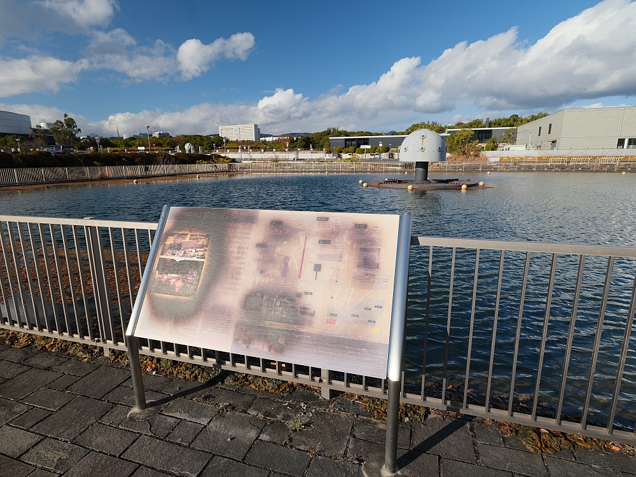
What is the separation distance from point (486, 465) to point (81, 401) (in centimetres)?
332

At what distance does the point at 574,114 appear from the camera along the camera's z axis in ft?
219

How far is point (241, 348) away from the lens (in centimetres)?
259

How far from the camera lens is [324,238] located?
2.60m

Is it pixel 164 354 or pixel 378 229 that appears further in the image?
pixel 164 354

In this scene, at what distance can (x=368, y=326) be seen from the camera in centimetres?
233

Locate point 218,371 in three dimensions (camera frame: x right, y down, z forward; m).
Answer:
(-1.00, 1.33, 3.69)

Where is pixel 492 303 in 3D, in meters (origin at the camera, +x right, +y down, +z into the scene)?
(3.80, 1.41, 8.01)

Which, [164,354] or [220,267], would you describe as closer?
[220,267]

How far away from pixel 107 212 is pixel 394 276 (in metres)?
23.6

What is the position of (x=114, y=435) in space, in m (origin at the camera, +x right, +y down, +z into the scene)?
(-1.57, 1.53, 2.84)

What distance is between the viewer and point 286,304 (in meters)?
2.55

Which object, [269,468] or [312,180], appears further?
[312,180]

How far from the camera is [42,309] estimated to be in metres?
6.43

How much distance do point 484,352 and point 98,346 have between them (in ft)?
18.6

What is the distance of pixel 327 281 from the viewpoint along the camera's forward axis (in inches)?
98.2

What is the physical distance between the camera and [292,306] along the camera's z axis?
8.32ft

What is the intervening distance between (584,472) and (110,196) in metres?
34.1

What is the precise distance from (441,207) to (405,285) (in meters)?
21.5

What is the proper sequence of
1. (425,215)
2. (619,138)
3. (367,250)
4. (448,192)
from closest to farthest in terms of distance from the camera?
(367,250) → (425,215) → (448,192) → (619,138)

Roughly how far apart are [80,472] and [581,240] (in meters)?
15.8

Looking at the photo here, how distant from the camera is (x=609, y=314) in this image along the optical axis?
752cm

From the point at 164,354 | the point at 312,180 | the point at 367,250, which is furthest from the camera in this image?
the point at 312,180
